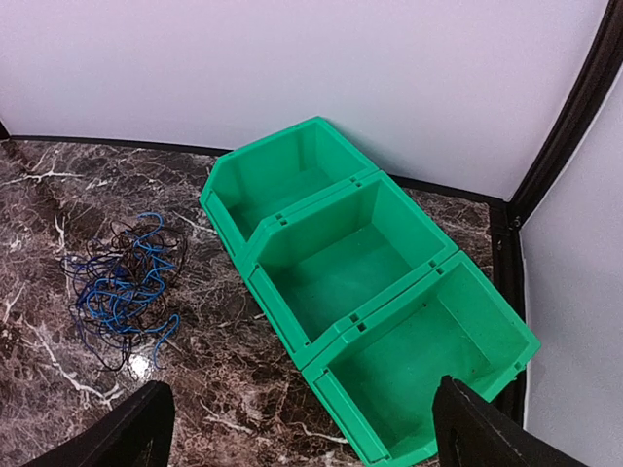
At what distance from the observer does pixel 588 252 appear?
26.9 cm

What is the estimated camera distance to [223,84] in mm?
421

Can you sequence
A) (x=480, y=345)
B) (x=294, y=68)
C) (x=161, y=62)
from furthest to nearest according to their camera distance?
1. (x=161, y=62)
2. (x=294, y=68)
3. (x=480, y=345)

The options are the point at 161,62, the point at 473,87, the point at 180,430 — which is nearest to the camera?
the point at 180,430

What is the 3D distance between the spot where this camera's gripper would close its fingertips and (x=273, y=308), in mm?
220

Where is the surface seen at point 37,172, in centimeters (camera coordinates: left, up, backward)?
(52.5, 12.2, -51.0)

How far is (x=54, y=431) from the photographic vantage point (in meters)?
0.261

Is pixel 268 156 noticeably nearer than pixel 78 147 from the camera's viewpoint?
Yes

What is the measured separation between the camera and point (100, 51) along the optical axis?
40.1 cm

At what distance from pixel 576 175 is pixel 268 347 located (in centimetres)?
41.6

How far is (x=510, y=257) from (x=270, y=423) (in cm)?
37.3

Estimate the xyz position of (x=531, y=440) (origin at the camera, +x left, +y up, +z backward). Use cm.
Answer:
(-5.3, -4.8, -5.4)

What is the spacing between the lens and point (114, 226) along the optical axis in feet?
1.387

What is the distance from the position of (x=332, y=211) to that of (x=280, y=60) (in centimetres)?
20.2

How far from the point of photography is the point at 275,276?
367mm

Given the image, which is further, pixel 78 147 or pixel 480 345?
pixel 78 147

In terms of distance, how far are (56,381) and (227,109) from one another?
1.422 feet

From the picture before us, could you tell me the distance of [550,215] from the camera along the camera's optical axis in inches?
14.38

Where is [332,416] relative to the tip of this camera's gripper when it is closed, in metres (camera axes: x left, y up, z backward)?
(-0.025, -0.105, -0.163)

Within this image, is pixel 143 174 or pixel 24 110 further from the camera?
pixel 24 110

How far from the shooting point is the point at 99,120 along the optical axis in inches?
20.99

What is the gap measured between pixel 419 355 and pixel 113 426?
0.305m

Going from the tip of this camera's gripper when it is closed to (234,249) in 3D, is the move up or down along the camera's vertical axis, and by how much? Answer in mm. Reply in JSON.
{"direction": "up", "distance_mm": 35}

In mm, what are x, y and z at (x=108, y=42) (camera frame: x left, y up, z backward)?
(292, 288, -386)

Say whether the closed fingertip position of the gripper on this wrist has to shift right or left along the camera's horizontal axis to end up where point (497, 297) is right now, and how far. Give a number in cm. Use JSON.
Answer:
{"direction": "right", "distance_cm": 17.5}

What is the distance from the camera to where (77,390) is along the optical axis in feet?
0.959

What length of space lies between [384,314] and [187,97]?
1.342ft
